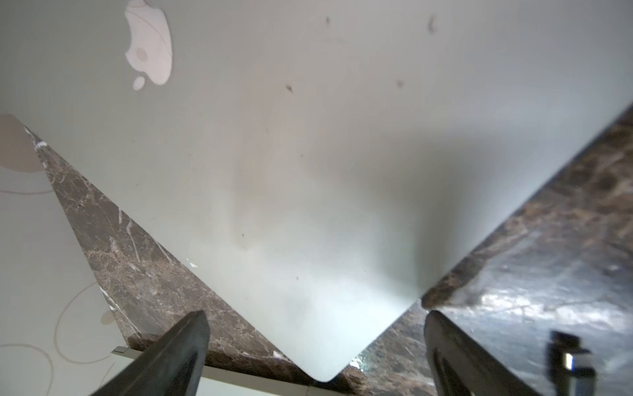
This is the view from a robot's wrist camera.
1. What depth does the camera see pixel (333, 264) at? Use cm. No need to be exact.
10 cm or so.
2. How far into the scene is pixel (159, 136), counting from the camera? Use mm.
Looks like 116 mm.
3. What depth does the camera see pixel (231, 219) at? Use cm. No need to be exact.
Looks like 11 cm.
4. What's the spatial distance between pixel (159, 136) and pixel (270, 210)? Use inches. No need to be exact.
Around 3 in, point to point.
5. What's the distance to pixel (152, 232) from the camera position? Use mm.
It's about 146 mm away.
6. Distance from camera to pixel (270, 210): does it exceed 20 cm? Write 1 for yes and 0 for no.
0
